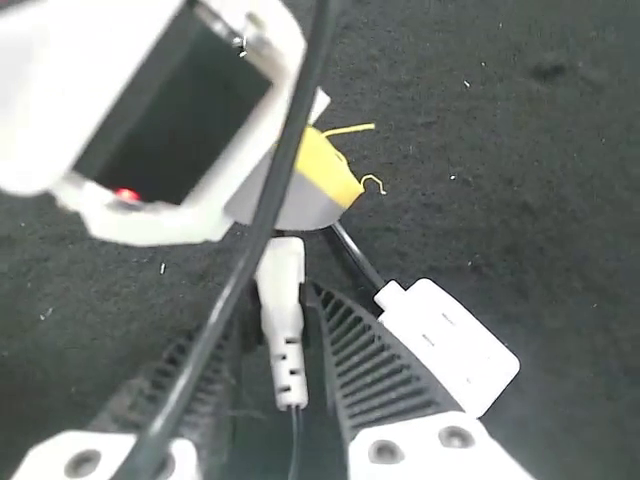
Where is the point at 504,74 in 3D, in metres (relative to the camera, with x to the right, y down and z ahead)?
(0.108, -0.090, 0.259)

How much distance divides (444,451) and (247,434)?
0.359 ft

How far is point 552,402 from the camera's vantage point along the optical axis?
0.179 m

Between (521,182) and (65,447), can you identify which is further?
(521,182)

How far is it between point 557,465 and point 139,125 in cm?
18.5

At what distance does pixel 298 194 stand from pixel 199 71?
40mm

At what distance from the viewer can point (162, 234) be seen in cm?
8.7

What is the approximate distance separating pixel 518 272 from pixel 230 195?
159mm

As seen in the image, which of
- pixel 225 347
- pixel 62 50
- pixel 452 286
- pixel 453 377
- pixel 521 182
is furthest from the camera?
pixel 521 182

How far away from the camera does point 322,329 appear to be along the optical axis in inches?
4.29

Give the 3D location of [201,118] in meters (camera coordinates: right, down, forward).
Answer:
(-0.019, -0.019, 0.075)

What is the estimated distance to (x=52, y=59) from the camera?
62 mm

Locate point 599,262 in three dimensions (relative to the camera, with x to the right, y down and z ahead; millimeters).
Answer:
(131, 13, 210)

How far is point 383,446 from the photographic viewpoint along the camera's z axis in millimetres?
76

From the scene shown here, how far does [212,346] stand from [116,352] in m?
0.097

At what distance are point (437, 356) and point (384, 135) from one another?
116 millimetres

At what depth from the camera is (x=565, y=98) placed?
25.4 cm

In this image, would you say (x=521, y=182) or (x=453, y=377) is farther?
(x=521, y=182)

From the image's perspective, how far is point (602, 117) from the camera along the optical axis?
0.251m

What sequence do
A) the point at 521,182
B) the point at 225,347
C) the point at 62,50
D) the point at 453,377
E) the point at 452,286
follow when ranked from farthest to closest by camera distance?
the point at 521,182
the point at 452,286
the point at 453,377
the point at 225,347
the point at 62,50

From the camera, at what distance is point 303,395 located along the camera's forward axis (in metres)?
0.116

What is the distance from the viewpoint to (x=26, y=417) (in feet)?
0.533

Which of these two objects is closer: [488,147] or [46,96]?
[46,96]
